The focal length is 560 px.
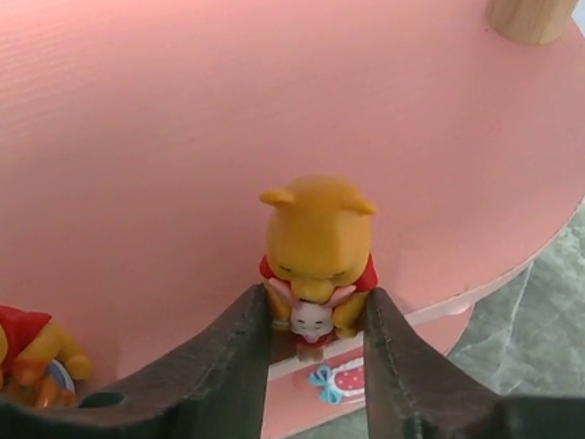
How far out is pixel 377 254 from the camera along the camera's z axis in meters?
0.16

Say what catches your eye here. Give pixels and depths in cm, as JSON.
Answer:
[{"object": "red shirt", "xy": [366, 277], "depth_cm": 13.6}]

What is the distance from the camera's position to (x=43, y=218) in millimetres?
170

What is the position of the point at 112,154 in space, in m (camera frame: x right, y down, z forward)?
(-0.056, -0.020, 0.180)

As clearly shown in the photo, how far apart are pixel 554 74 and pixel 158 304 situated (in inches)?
6.06

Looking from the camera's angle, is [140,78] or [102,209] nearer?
[102,209]

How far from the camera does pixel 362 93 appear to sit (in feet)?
0.62

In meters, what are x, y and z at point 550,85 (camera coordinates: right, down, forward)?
(0.090, -0.047, 0.189)

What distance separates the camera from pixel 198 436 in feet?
0.23

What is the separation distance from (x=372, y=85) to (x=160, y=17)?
0.08 meters

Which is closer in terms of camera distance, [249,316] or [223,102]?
[249,316]

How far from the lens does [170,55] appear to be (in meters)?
0.20

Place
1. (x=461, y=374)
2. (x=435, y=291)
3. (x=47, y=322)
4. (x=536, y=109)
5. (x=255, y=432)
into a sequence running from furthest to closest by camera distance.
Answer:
(x=536, y=109) → (x=435, y=291) → (x=47, y=322) → (x=255, y=432) → (x=461, y=374)

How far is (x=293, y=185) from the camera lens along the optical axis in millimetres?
122

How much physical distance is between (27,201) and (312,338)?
0.10 metres

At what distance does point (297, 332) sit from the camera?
141 mm

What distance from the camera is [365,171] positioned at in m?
0.17

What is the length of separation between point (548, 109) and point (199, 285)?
0.425 feet
